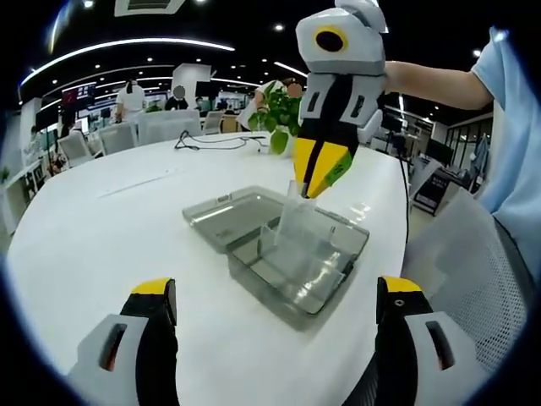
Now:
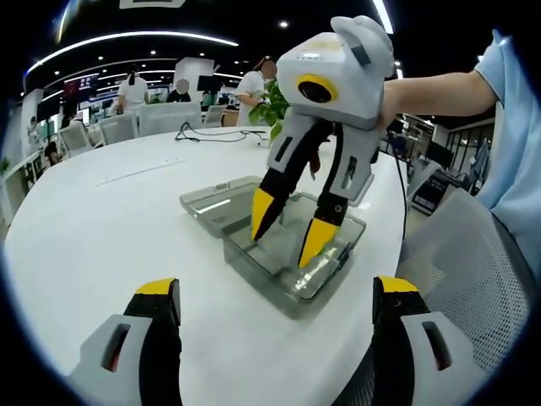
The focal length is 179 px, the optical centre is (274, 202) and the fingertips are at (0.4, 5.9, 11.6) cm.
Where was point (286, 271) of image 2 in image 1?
[289, 283]
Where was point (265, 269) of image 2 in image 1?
[268, 282]
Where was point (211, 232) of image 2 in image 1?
[216, 248]
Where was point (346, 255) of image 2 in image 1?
[350, 267]
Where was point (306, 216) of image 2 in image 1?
[310, 228]
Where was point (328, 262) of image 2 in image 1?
[332, 273]
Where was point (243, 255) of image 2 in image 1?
[246, 270]
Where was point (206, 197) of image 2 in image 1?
[209, 210]
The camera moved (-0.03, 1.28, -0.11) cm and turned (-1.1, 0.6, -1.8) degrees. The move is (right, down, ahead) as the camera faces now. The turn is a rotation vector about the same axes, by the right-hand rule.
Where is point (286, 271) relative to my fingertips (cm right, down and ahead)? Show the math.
In image 1: (289, 283)
Lens distortion: small
With the camera's turn undone = (289, 283) rotated by (1.1, -0.6, 1.8) degrees = (285, 279)
Disparity in y = 279 - 271 = 8 px, too small to triangulate
Estimated depth ≈ 19.9 cm
Right of the camera ≈ 1.3 cm
Down from the camera ≈ 8.1 cm
From the fingertips = (right, down, depth) - fingertips = (1.3, 8.1, 19.9) - (0.4, 5.9, 11.6) = (0.9, 2.2, 8.3) cm
Is that point where the fingertips would close? no
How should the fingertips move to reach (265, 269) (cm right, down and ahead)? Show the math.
In image 1: (268, 282)
Lens distortion: too large to triangulate
Estimated depth ≈ 14.5 cm
Right of the camera ≈ -0.8 cm
Down from the camera ≈ 5.7 cm
From the fingertips = (right, down, depth) - fingertips = (-0.8, 5.7, 14.5) - (0.4, 5.9, 11.6) = (-1.2, -0.2, 2.9) cm
Is that point where the fingertips would close? no
